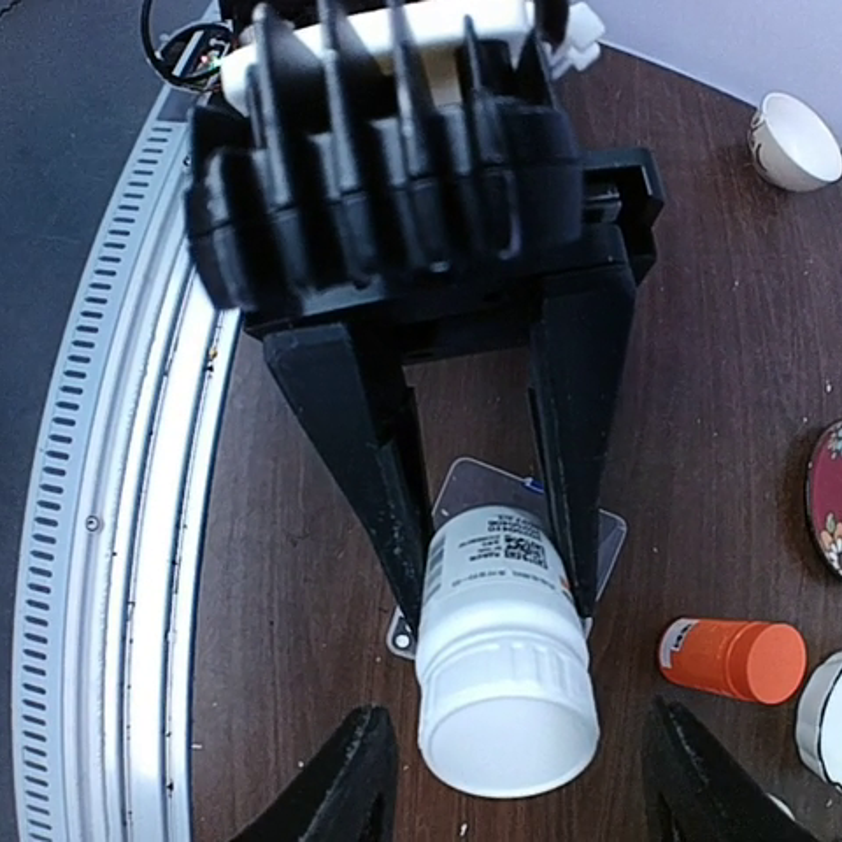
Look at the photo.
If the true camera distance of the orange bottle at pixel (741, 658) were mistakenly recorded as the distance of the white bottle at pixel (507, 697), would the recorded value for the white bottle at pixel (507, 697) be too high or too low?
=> too high
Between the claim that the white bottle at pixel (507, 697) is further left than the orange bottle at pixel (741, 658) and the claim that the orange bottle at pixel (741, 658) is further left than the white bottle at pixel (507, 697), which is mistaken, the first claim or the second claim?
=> the second claim
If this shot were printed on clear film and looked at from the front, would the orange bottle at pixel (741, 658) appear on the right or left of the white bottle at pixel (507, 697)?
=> right
